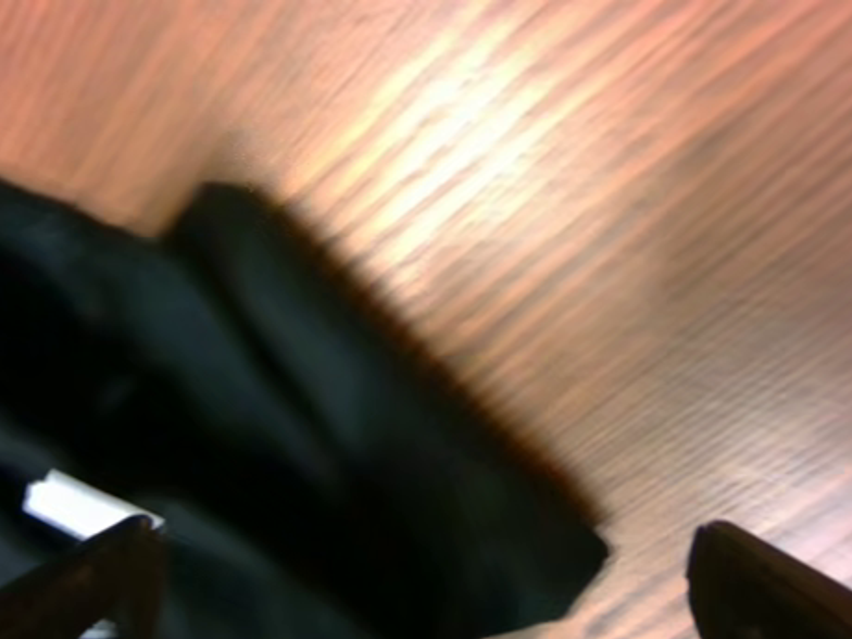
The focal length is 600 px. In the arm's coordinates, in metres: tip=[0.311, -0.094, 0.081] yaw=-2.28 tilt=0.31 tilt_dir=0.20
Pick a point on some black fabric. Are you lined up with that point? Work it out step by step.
Black fabric: pixel (167, 367)
Going straight down, the gripper lands at: (500, 377)
Offset right in the image ≈ -0.107 m
Offset up in the image ≈ -0.002 m
Image right, in the arm's axes = (cos(yaw), sin(yaw)) = (cos(-2.28), sin(-2.28)) = (-0.651, -0.759)
Image up, in the arm's axes = (-sin(yaw), cos(yaw)) = (0.759, -0.651)
Move = offset right · image right + offset up · image up = -0.107 · (-0.651, -0.759) + (-0.002) · (0.759, -0.651) = (0.068, 0.083) m
New position = tip + move = (0.311, -0.094) + (0.068, 0.083) = (0.379, -0.011) m
Distance to move = √(0.068² + 0.083²) = 0.107 m
Lined up (within 0.02 m)? 0.107 ≥ 0.02, so no
